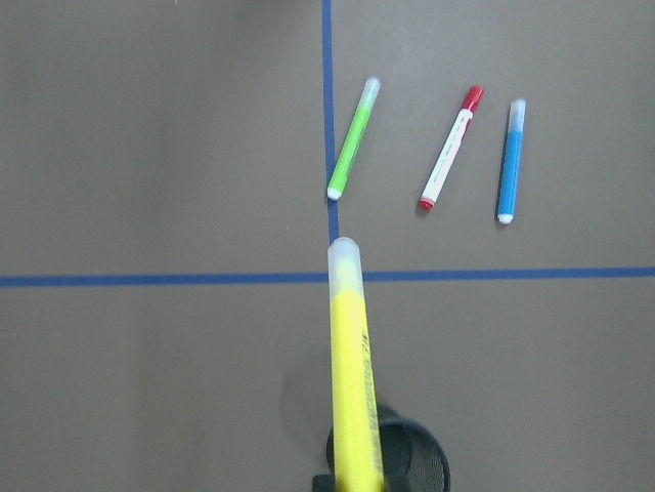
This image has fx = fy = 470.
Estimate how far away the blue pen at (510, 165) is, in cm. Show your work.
True span: about 13.9 cm
Endpoints: (504, 224), (519, 99)
Apparent span = sqrt((519 - 504)^2 + (224 - 99)^2) = 126 px
Depth = focal length * true span / apparent span = 470 * 13.9 / 126 = 51.8 cm
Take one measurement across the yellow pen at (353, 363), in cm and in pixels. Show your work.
True span: about 1.6 cm
Endpoints: (332, 365), (370, 363)
Apparent span = sqrt((370 - 332)^2 + (365 - 363)^2) = 38 px
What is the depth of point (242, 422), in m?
0.45
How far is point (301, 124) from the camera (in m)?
0.50
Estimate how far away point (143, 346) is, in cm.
44.9
